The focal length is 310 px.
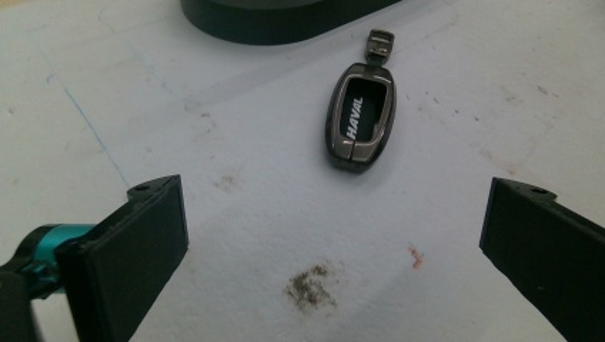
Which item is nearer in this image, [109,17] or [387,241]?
[387,241]

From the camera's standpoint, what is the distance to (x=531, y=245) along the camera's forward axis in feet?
0.256

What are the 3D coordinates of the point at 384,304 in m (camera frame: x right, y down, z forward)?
(0.038, 0.062, 0.144)

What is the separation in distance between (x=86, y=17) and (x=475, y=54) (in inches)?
13.23

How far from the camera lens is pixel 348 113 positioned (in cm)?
19.3

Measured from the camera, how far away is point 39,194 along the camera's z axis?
0.165m

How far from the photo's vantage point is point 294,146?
195 millimetres

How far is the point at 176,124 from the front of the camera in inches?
7.85

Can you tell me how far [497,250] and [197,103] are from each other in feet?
0.623

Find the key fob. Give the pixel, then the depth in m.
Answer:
[360, 117], 0.192 m

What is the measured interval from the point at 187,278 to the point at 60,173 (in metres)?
0.101

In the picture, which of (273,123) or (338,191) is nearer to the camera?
(338,191)

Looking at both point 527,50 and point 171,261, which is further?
point 527,50

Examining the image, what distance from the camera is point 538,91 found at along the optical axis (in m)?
0.242

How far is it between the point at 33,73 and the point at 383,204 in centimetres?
25.7

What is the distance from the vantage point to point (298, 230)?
6.41 inches

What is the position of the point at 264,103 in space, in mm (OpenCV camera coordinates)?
(-26, -47, 215)

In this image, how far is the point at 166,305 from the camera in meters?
0.138
